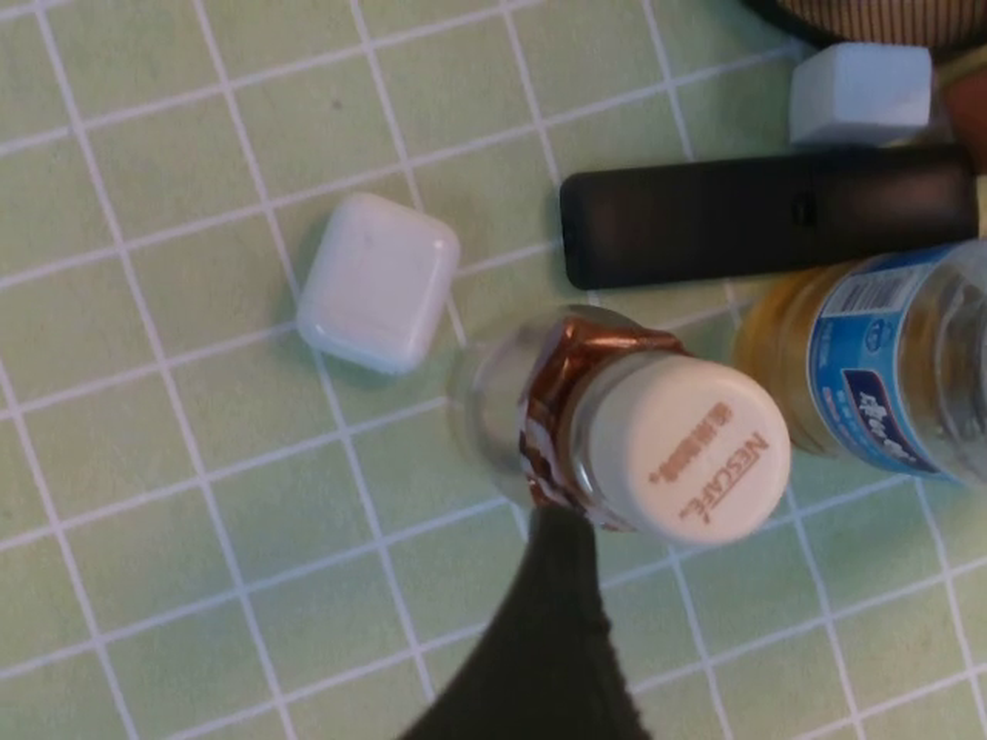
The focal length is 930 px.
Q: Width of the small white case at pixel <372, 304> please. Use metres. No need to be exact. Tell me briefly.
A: The small white case at pixel <372, 304> measures 0.04 metres across.
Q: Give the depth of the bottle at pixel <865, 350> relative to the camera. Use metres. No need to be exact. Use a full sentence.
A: Relative to the camera, the bottle at pixel <865, 350> sits at a depth of 0.24 metres.
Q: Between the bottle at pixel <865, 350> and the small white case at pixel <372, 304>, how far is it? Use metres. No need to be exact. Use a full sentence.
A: From the small white case at pixel <372, 304> to the bottle at pixel <865, 350> it is 0.14 metres.
